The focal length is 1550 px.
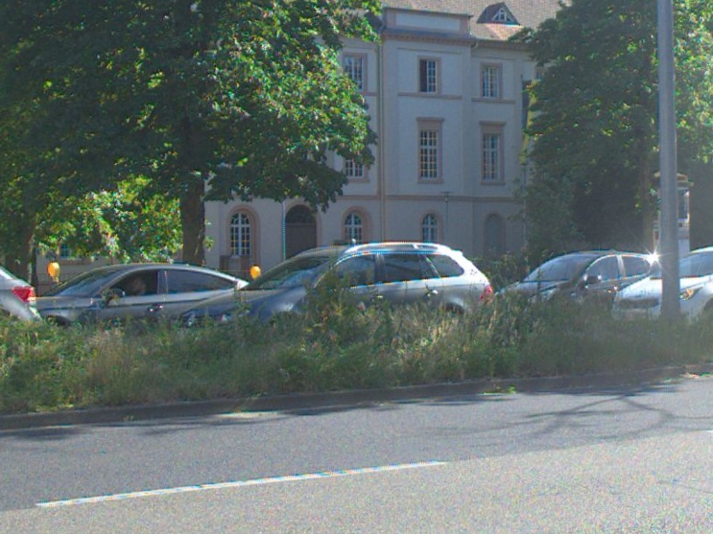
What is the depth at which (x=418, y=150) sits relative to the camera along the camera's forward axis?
261 ft

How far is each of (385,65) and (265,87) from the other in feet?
143

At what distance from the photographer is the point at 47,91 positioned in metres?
37.5

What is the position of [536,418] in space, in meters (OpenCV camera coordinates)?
(1.64, 1.31, 14.04)

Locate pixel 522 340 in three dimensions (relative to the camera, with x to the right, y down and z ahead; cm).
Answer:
(191, 81, 1771)

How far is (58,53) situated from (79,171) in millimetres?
2624

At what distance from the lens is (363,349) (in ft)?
52.6

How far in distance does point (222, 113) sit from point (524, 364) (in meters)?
26.9

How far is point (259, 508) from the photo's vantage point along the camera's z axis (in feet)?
30.7

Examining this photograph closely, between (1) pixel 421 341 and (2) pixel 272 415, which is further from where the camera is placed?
(1) pixel 421 341

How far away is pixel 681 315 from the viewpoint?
63.7ft

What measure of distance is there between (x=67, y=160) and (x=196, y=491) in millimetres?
26000

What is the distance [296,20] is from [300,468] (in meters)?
28.7

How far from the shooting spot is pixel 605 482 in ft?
34.0

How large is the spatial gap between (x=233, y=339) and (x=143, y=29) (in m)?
20.5

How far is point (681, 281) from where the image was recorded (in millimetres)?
23545

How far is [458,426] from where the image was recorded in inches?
532

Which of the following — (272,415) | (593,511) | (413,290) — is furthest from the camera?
(413,290)

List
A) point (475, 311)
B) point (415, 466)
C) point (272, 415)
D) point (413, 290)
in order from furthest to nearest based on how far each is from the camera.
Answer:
1. point (475, 311)
2. point (413, 290)
3. point (272, 415)
4. point (415, 466)

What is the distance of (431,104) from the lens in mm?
79752

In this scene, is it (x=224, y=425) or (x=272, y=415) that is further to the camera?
(x=272, y=415)

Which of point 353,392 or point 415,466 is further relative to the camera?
point 353,392

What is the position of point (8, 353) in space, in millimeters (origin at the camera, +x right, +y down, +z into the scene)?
(-3118, 740, 14260)
